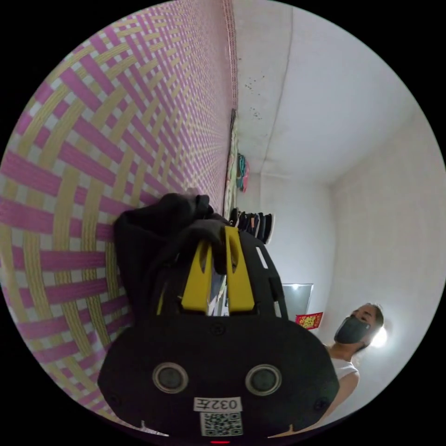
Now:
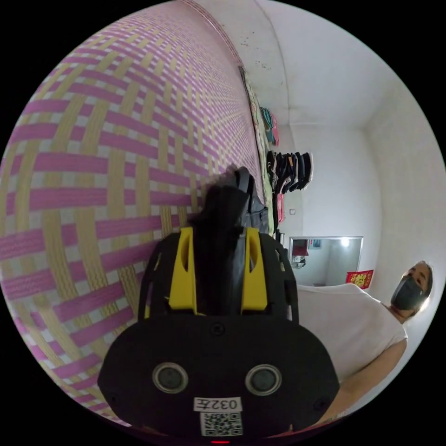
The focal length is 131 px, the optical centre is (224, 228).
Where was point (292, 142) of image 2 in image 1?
[258, 191]
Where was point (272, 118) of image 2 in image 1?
[246, 167]
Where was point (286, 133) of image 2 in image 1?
[256, 180]
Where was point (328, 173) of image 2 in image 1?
[287, 224]
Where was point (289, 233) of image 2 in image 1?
hidden
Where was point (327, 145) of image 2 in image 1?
[291, 198]
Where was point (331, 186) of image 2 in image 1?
[288, 236]
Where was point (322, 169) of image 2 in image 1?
[282, 220]
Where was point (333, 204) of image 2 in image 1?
[288, 252]
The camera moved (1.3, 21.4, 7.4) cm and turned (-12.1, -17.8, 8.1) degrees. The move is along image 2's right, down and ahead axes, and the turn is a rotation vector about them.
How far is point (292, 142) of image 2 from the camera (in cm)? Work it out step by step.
In image 1: (258, 191)
Lens distortion: too large to triangulate
Depth by eye ≈ 187.4 cm
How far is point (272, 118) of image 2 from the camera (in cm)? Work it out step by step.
In image 1: (246, 167)
Lens distortion: too large to triangulate
Depth by eye ≈ 149.7 cm
